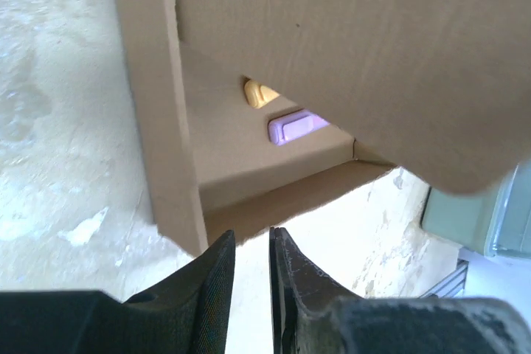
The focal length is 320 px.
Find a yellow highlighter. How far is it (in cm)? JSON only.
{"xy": [260, 95], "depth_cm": 26.0}
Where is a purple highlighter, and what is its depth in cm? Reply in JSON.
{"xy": [293, 125], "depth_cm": 29.2}
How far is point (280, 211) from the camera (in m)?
0.277
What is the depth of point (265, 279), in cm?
32.8
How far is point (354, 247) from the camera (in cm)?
43.3
